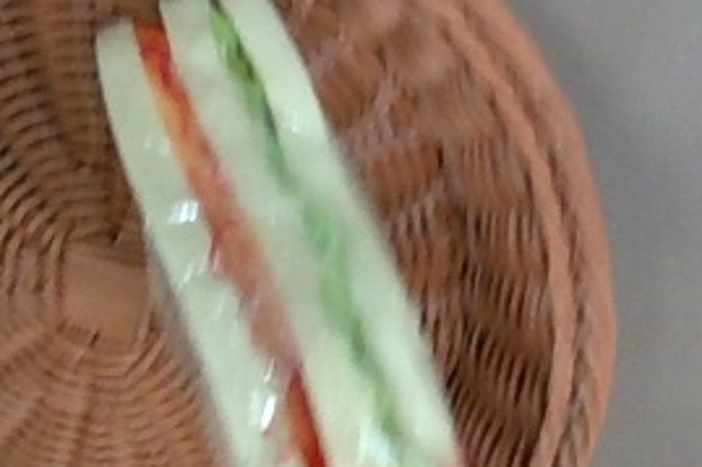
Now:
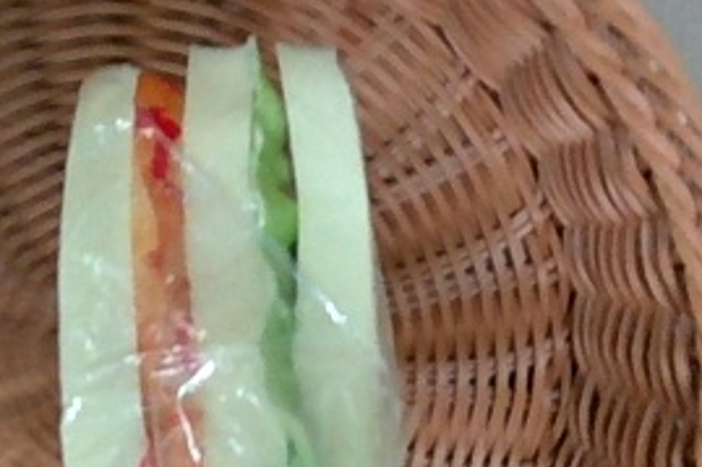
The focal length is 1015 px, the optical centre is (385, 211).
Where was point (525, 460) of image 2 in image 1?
[440, 289]
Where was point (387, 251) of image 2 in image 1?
hidden
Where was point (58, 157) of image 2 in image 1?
[2, 143]
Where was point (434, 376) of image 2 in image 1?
hidden
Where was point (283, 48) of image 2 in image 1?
moved
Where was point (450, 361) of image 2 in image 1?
hidden
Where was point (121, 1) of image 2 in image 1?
[17, 9]
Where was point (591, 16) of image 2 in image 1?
out of view
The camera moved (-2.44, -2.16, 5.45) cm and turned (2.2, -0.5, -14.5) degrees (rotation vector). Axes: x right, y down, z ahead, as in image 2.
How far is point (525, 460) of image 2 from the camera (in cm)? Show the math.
Match in image 1: (440, 289)
Lens distortion: small
With the camera's turn undone = (440, 289) rotated by (-2.2, 0.5, 14.5) degrees = (423, 340)
Shift in y = 340 - 460 = -120 px
Pixels from centre = 340 - 211 = 129 px
Depth = (focal length × move down - pixels from centre × move ahead) / shift = (1015 × (-2.16) - 129 × 5.45) / (-120) = (-2192.4 - 703.05) / (-120) = -2895.45 / (-120) = 24.1 cm
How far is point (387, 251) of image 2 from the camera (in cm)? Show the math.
Match in image 1: hidden, so can't triangulate
Depth by eye ≈ 24.5 cm
